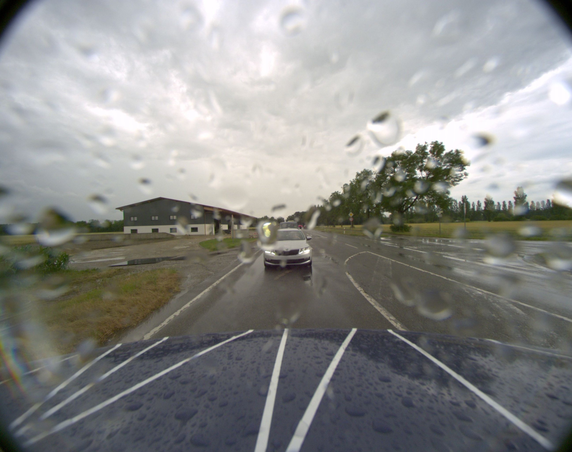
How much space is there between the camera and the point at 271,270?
292 inches

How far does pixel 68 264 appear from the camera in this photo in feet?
31.7

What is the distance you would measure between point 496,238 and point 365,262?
18.8 meters

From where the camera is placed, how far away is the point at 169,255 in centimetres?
1650

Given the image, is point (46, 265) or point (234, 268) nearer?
point (234, 268)

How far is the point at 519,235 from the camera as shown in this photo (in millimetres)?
20556

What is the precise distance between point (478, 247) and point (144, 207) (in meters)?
66.2

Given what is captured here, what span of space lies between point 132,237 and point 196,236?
1221 centimetres

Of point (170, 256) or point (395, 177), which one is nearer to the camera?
point (170, 256)

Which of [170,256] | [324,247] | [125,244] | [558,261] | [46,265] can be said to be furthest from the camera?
[125,244]

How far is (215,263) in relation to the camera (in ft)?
32.3

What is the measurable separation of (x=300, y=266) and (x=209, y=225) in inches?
2174

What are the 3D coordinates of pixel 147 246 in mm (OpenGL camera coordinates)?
(-18445, -2388, -26494)

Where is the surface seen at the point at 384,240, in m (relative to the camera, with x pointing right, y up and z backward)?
(9.71, -1.19, -20.10)

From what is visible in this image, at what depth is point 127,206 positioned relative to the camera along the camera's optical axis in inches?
2144

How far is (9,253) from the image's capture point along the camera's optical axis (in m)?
8.83

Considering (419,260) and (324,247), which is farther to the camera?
(324,247)

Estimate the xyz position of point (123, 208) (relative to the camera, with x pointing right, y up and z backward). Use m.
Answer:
(-44.17, 5.44, -54.17)

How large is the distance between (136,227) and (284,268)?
62.7 meters

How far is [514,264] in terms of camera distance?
25.6 ft

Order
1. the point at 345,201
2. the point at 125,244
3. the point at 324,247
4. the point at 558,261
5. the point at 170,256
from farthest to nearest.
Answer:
the point at 345,201, the point at 125,244, the point at 170,256, the point at 324,247, the point at 558,261

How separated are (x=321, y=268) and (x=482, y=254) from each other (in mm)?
9597

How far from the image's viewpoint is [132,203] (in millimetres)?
53439
